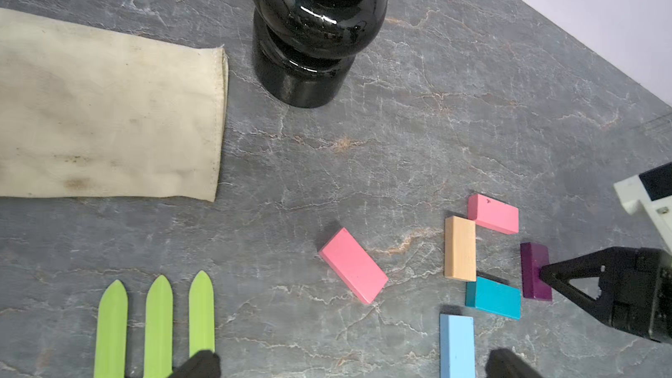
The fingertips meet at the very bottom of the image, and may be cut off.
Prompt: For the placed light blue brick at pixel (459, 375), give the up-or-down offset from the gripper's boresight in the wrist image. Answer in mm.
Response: Down 156 millimetres.

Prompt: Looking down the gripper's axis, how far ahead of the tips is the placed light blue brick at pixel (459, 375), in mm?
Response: About 100 millimetres.

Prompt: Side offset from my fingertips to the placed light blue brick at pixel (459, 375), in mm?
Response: Right 103 millimetres.

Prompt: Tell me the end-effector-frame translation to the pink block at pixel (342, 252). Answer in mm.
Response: Left 3 millimetres, then down 54 millimetres, then forward 136 millimetres.

